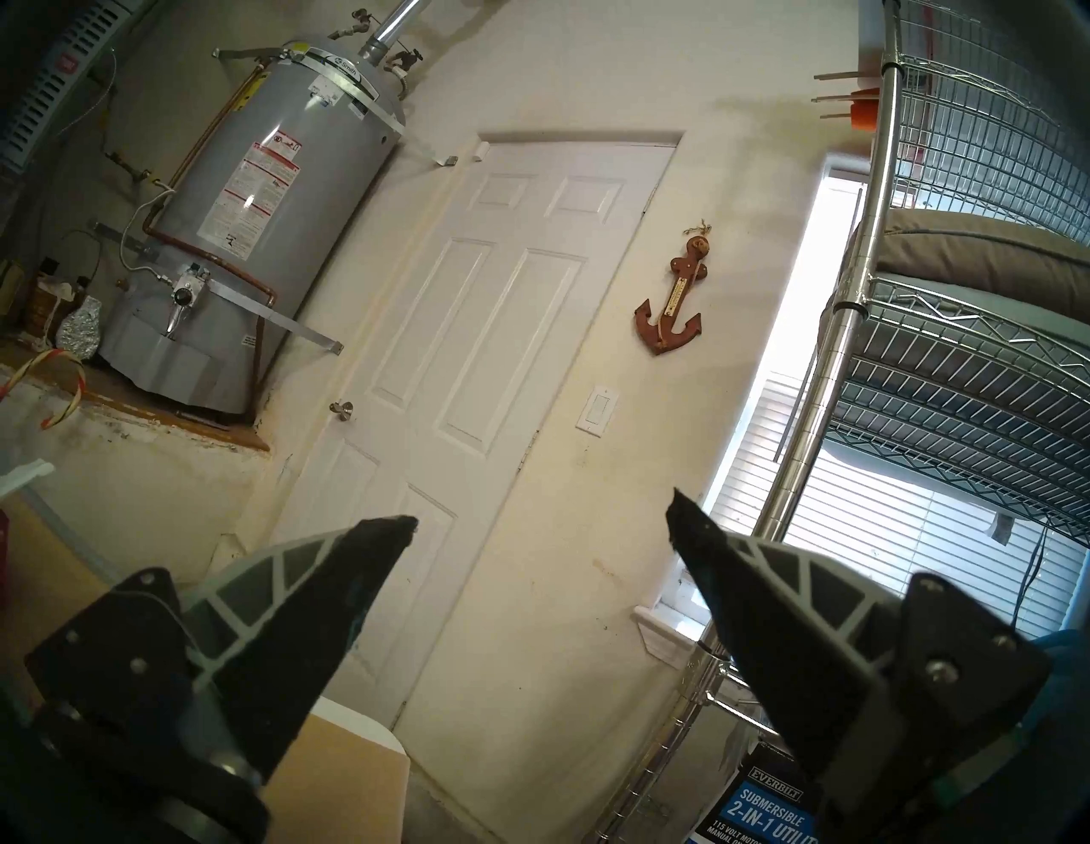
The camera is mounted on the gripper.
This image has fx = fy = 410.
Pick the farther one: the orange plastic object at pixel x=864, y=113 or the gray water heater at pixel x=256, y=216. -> The gray water heater
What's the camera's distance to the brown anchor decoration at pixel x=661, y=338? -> ~953 millimetres
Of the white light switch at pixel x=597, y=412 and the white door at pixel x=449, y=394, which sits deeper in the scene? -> The white door
